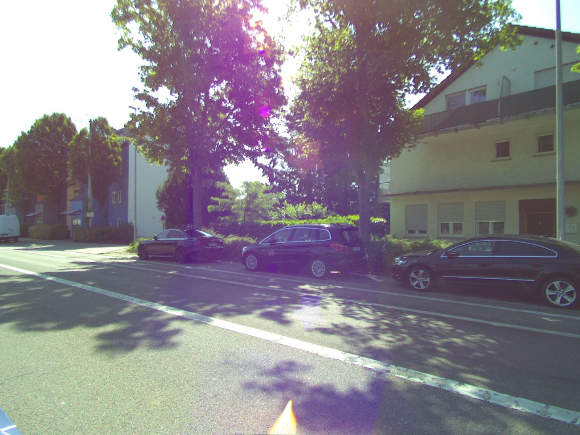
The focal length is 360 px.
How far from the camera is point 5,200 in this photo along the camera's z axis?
51.2 metres

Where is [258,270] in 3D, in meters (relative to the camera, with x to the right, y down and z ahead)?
(-1.11, 1.79, 12.53)

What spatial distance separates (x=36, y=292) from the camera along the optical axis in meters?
7.43

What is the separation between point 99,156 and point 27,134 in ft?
43.4

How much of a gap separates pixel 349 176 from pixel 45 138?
31.2 metres

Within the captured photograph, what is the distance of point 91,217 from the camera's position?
30832mm

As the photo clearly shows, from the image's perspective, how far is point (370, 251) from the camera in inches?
502

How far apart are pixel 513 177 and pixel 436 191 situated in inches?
125

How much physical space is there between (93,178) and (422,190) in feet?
86.6

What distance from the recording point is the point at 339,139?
1224cm

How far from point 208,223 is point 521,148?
18.3m

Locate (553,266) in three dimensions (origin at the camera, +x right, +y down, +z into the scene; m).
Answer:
(5.14, 0.93, 7.44)

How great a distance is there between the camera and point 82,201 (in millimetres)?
34188

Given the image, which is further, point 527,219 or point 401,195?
point 401,195

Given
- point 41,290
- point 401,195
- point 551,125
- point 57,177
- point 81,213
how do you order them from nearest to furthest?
point 41,290, point 551,125, point 401,195, point 81,213, point 57,177

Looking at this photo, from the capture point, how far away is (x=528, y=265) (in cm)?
776

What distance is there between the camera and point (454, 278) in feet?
28.0

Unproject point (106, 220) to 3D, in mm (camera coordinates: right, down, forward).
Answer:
(-18958, 326, 36097)

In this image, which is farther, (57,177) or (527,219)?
(57,177)

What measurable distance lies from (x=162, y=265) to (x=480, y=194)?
1495cm

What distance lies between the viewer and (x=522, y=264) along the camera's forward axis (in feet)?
25.8

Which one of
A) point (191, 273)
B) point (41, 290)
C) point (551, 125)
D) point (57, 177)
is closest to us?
point (41, 290)
